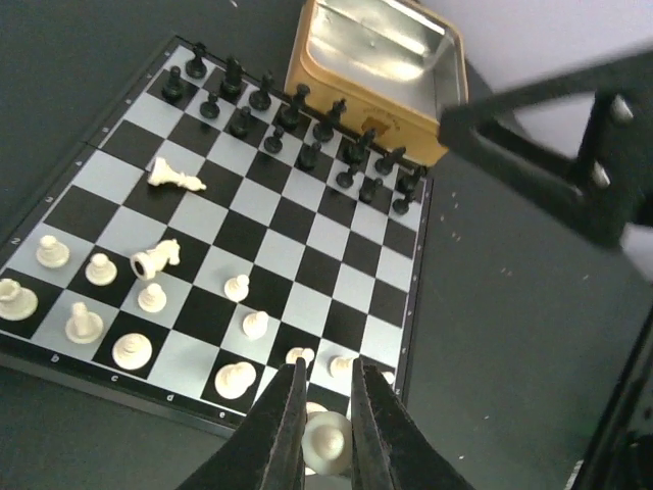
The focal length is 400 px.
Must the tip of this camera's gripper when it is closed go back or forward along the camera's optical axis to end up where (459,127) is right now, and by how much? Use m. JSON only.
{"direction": "forward", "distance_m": 0.067}

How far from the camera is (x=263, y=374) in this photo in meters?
0.253

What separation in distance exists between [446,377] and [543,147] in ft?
0.664

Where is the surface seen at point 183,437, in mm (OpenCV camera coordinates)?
(-86, 112, 234)

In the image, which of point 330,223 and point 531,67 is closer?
point 330,223

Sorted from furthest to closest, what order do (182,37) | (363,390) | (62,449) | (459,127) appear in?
(182,37), (62,449), (459,127), (363,390)

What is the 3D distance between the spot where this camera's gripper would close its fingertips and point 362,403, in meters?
0.026

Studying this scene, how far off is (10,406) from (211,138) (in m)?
0.211

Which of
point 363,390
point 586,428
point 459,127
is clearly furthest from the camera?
point 586,428

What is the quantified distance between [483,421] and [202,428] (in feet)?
0.744

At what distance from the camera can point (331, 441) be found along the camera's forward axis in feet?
0.282

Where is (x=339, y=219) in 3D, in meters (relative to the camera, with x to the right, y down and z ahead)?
(0.009, -0.022, 0.330)

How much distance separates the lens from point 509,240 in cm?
44.1

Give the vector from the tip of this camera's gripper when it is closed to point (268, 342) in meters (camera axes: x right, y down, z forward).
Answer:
(-0.040, 0.030, 0.167)

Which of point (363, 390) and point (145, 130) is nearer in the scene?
point (363, 390)

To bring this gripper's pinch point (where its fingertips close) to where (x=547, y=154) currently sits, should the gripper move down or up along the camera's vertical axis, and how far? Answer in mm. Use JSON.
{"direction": "up", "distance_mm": 80}

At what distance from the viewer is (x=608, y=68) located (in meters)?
0.125

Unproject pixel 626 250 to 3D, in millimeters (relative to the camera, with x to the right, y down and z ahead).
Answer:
(433, 5, 574)

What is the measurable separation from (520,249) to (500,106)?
13.08 inches

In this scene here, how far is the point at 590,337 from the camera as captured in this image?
1.418 feet

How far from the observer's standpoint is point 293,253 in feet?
0.980

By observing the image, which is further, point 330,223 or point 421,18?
point 421,18

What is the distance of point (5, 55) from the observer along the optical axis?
0.284 meters

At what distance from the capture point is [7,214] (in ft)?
0.796

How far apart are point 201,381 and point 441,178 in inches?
12.63

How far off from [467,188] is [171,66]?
320mm

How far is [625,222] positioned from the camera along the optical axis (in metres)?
0.132
